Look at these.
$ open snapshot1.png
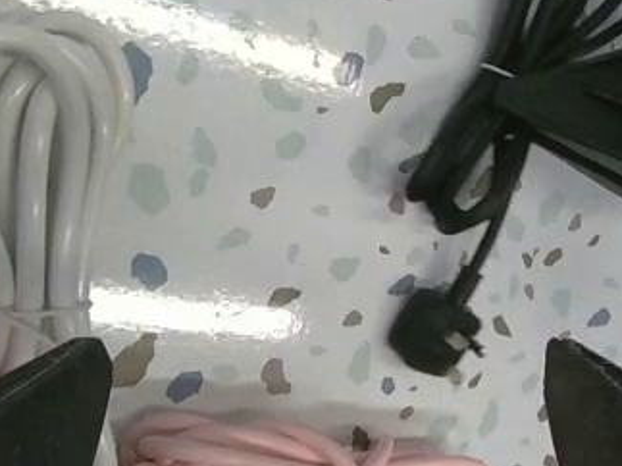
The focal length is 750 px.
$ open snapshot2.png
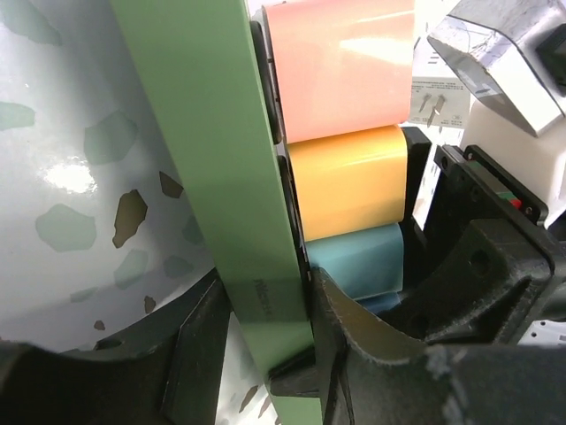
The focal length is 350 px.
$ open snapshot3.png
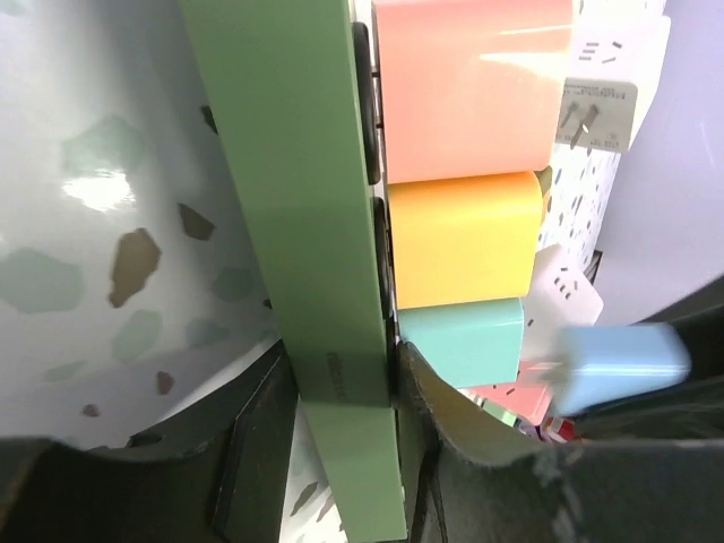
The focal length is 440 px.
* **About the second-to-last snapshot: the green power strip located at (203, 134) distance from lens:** 10 cm.
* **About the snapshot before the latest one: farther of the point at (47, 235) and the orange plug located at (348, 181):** The orange plug located at (348, 181).
